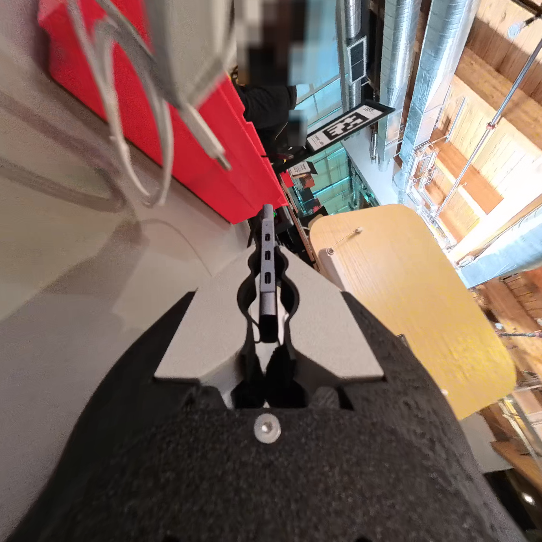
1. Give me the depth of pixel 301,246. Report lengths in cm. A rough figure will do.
Roughly 259 centimetres from the viewpoint.
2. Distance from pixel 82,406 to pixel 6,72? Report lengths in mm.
About 196 millimetres.
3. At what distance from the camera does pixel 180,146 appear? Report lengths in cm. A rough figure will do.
Maybe 24 centimetres.
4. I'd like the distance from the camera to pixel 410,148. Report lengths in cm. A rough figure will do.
Estimated at 392 centimetres.
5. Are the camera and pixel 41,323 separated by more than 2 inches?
Yes.
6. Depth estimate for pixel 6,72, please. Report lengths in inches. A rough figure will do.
Close to 5 inches.
